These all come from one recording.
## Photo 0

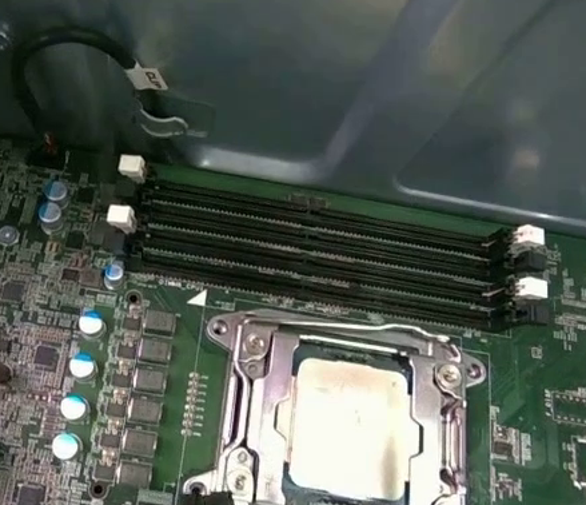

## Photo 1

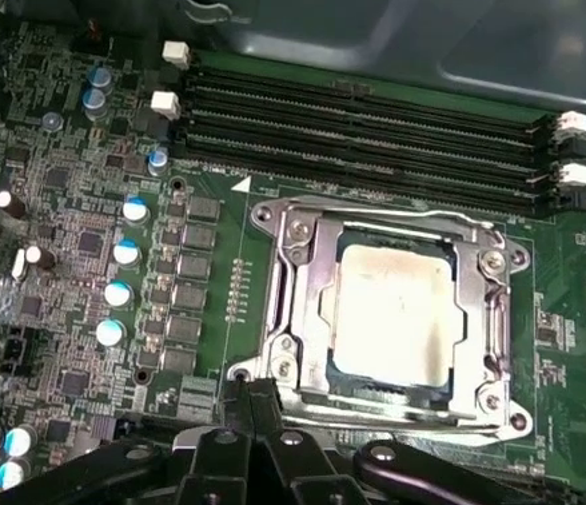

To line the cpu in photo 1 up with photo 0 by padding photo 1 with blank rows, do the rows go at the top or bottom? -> Top
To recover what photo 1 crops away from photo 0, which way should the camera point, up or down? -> Up
